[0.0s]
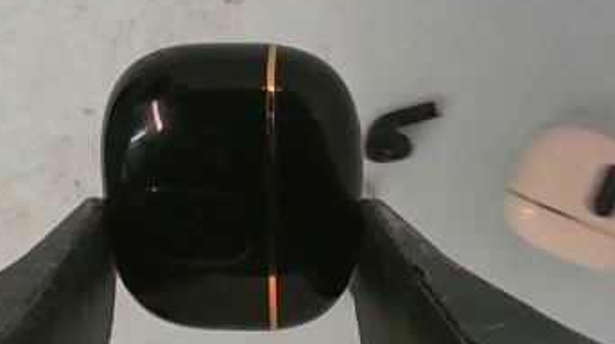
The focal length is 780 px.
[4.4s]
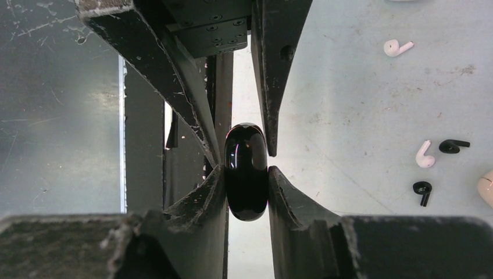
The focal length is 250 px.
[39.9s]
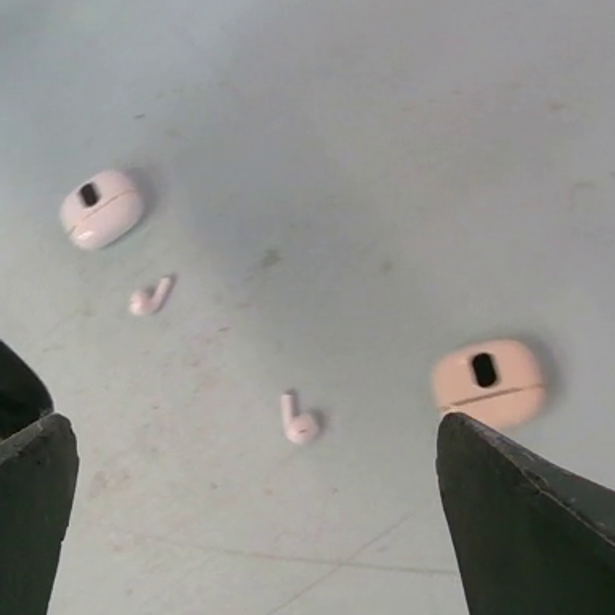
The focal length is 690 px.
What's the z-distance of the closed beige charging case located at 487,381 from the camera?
Looks like 346 mm.
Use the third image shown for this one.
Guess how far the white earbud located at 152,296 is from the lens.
Close to 440 mm.
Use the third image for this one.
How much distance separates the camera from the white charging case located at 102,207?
I'd say 442 mm.
